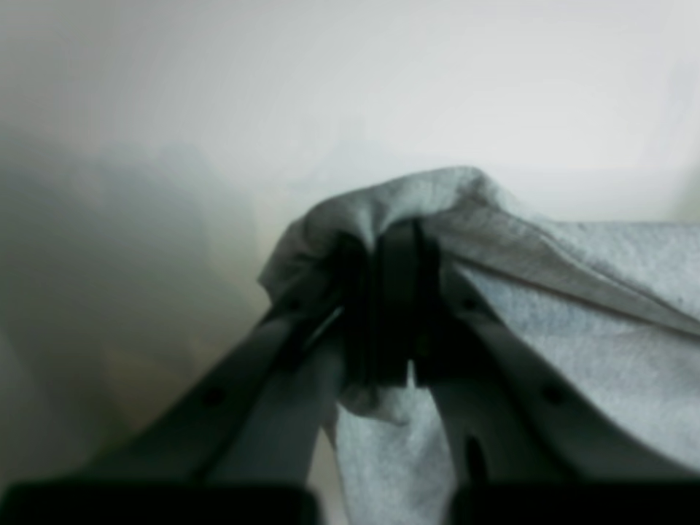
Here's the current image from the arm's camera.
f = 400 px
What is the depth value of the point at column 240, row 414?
0.061m
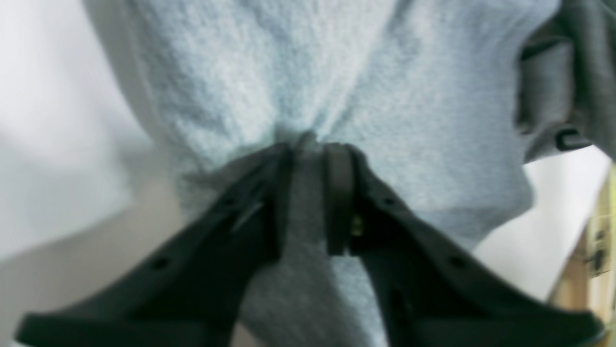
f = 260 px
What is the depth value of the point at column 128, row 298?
0.050m
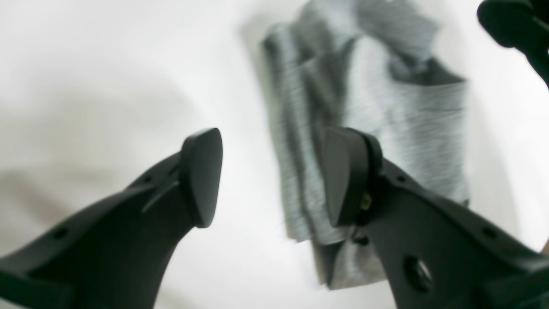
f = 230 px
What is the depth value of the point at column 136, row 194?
0.066m
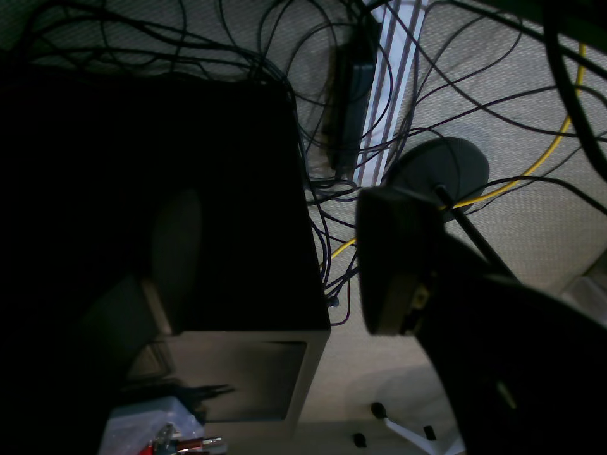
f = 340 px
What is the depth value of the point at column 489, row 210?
0.815m
